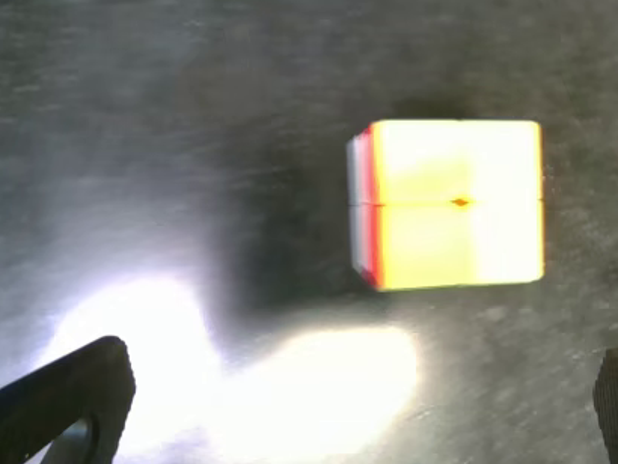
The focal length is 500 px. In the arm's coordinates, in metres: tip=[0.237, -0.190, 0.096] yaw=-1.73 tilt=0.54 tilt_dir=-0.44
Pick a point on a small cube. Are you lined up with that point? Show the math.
Small cube: pixel (455, 205)
Where the gripper would land: (329, 282)
Error right in the picture ≈ 0.035 m
Error up in the picture ≈ 0.030 m
Picture right, in the arm's axes = (cos(yaw), sin(yaw)) = (cos(-1.73), sin(-1.73)) = (-0.159, -0.987)
Picture up, in the arm's axes = (-sin(yaw), cos(yaw)) = (0.987, -0.159)
Move = error right * picture right + error up * picture up = 0.035 * (-0.159, -0.987) + 0.030 * (0.987, -0.159) = (0.024, -0.039) m
New position = tip + move = (0.237, -0.190) + (0.024, -0.039) = (0.261, -0.229) m
Length of the move = sqrt(0.024^2 + (-0.039)^2) = 0.046 m
Lined up (within 0.02 m)? 0.046 >= 0.02, so no
